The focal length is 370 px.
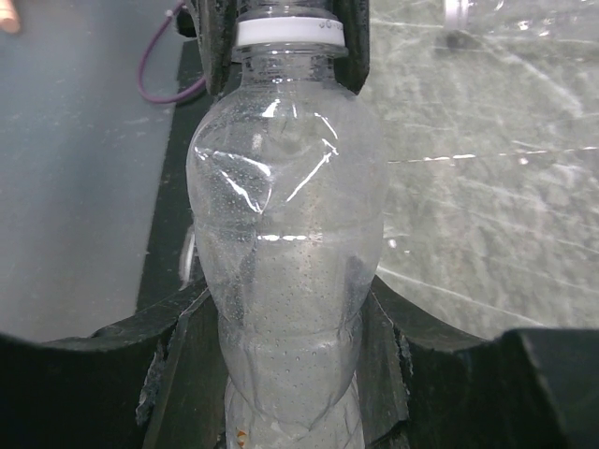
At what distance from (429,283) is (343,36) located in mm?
260

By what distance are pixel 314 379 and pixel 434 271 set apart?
25.2 cm

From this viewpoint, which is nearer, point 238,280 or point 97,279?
point 238,280

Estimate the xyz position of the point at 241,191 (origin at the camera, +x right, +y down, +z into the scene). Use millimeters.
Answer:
(-15, -7, 83)

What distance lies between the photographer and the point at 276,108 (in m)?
0.09

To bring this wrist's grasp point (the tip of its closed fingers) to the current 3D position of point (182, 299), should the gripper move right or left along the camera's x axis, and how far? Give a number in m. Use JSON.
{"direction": "left", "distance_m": 0.028}

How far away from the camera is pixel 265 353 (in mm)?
89

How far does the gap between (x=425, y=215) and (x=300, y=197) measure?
0.912 feet

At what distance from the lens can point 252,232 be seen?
0.270 ft

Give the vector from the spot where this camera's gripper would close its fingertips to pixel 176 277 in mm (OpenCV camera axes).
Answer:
(-124, 36, 216)

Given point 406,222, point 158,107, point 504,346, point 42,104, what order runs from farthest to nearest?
point 42,104, point 158,107, point 406,222, point 504,346

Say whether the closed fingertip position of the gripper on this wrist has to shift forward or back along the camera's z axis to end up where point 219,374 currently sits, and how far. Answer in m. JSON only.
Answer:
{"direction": "back", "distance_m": 0.036}

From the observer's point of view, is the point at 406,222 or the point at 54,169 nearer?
the point at 406,222

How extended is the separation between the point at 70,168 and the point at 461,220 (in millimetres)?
457

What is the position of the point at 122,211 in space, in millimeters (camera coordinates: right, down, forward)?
(-208, -12, 413)

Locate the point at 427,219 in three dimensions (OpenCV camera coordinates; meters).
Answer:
(0.110, -0.003, 0.335)

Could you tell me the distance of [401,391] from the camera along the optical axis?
0.06 metres

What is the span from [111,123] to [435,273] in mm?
426

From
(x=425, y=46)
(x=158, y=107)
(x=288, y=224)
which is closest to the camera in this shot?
(x=288, y=224)

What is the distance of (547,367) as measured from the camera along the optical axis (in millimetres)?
31

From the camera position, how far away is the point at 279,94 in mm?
88

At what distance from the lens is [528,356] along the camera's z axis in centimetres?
3.2

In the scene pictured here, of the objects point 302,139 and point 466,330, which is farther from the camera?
point 466,330

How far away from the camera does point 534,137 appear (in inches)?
13.41

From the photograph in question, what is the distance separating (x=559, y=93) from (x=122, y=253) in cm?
47.1

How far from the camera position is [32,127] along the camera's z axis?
19.68 inches

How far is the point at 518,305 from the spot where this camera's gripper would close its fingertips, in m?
0.23
